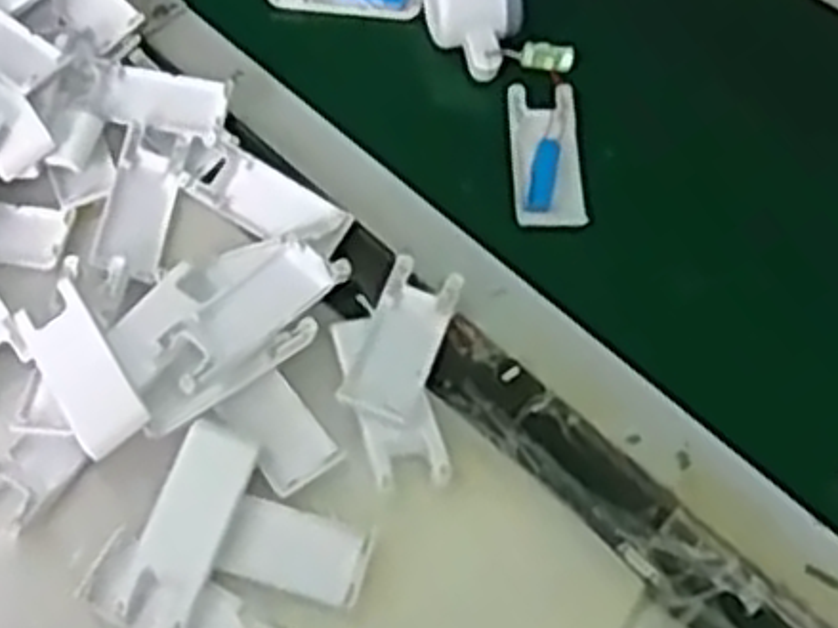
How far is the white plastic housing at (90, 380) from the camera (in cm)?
65.1
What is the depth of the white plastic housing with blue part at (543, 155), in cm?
74.5
